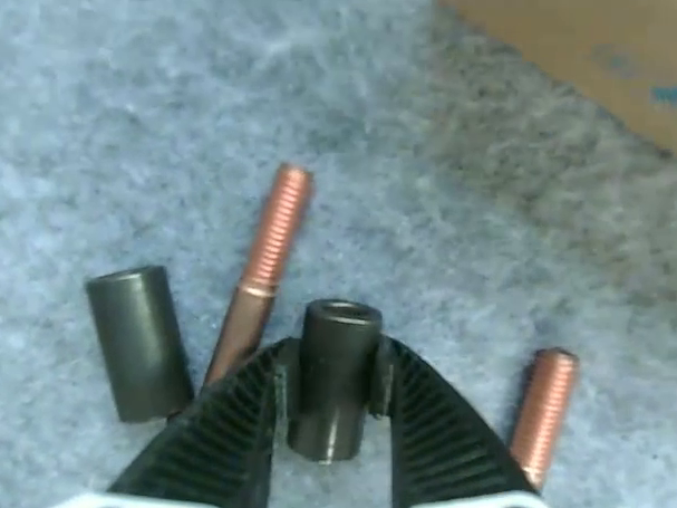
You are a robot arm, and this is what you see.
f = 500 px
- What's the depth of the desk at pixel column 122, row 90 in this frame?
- About 4.8 inches
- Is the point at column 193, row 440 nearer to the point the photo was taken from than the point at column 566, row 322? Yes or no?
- Yes
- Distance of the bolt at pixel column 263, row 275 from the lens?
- About 4.6 inches
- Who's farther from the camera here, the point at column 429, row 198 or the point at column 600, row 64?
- The point at column 429, row 198
